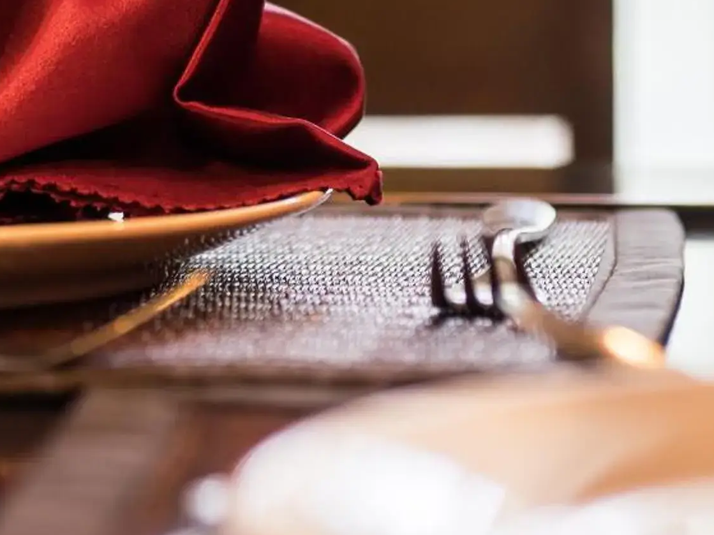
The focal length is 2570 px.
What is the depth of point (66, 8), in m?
0.738
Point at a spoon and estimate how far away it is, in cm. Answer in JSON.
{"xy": [535, 307], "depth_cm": 66.6}
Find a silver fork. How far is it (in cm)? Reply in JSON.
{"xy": [39, 354], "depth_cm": 64.8}
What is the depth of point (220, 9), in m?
0.748
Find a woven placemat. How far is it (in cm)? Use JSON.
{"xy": [312, 307], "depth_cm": 70.3}
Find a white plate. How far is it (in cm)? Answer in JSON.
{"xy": [66, 257], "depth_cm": 65.6}
